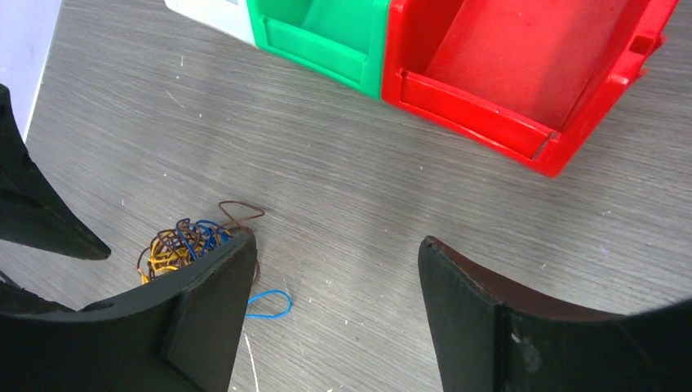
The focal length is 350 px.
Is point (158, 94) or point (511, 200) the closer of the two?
point (511, 200)

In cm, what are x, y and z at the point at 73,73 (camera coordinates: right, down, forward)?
(-33.9, -16.0, 44.0)

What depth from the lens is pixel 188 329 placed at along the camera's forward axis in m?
0.08

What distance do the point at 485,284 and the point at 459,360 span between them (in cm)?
2.4

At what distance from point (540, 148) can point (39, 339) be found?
0.712ft

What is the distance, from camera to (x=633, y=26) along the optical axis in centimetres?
15.6

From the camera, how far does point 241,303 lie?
0.13 metres

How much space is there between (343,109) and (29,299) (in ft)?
0.75

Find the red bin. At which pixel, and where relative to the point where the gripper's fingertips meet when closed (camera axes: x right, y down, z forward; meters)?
(522, 74), offset (0.124, -0.102, 0.085)

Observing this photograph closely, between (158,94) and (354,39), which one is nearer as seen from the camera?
(354,39)

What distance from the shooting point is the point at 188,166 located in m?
0.35

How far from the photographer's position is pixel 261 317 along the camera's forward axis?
0.30m

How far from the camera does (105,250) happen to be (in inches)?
8.58

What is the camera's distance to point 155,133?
0.37 m

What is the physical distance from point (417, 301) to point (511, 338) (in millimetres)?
193

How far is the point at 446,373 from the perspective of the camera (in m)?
0.11

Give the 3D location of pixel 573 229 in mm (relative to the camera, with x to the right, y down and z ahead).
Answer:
(145, 18, 219)

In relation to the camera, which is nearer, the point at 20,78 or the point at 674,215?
the point at 674,215
